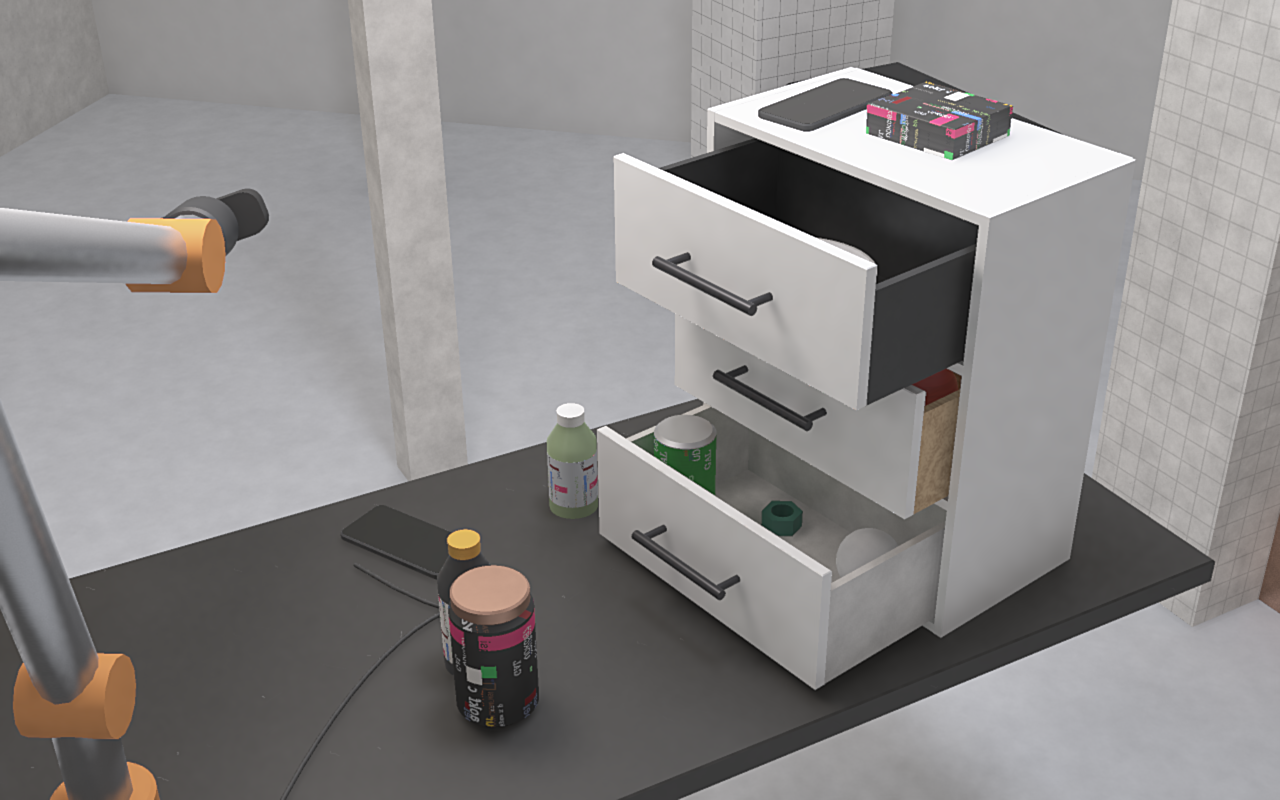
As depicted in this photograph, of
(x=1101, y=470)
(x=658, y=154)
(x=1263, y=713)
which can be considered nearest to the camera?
(x=1263, y=713)

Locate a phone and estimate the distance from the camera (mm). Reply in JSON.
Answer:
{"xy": [400, 539], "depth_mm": 1635}

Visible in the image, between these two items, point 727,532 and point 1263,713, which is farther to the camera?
point 1263,713

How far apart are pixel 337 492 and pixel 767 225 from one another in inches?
78.30

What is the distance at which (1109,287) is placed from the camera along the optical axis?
4.725ft

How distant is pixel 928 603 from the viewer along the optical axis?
1488 mm

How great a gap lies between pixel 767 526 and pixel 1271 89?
1194 mm

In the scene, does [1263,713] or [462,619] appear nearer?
[462,619]

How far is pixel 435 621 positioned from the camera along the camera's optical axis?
1525 millimetres

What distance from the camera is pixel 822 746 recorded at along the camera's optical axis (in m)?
2.451

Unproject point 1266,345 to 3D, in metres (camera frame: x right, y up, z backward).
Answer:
(1.011, 0.088, -2.430)

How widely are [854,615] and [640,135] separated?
3.641 m

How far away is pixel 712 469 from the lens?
1.592m

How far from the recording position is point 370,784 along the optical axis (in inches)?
52.27

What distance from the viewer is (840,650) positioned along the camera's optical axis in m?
1.418

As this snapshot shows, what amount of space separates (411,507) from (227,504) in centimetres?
149.4

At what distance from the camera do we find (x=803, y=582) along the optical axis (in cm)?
137.2

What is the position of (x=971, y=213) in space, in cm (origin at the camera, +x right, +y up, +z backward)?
(28.3, 15.9, -128.4)

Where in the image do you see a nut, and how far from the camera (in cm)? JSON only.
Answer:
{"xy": [782, 518], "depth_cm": 161.9}
